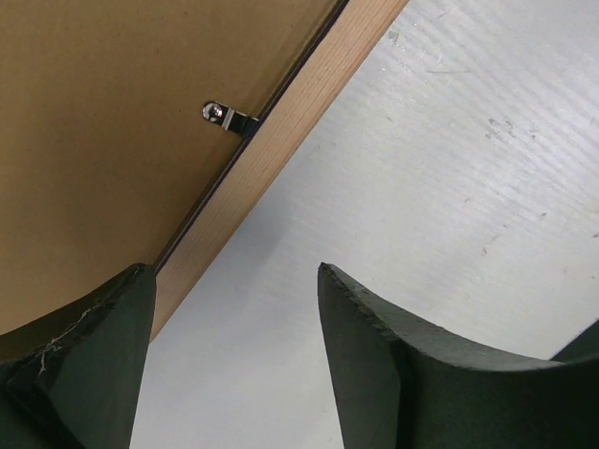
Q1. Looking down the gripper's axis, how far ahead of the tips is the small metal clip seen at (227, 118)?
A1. around 48 millimetres

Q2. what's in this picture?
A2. two dark gripper fingers are over a scuffed white surface, next to a brown panel with a light wood edge and a little metal clip screwed on.

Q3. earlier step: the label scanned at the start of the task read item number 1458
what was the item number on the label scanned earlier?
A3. 1458

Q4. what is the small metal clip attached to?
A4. it's on the brown panel, right next to the light wooden edge.

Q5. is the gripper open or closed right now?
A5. open

